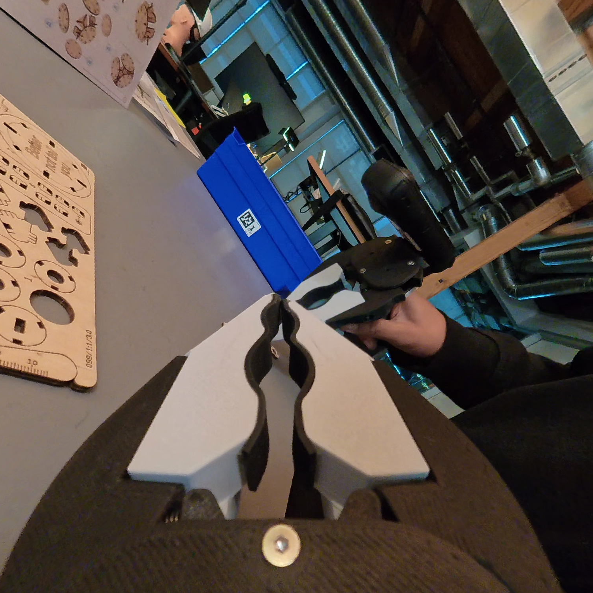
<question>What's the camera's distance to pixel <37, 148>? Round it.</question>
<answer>20 cm</answer>
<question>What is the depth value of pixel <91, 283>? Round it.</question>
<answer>16 cm</answer>
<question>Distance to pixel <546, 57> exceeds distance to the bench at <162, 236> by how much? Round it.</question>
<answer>203 cm</answer>
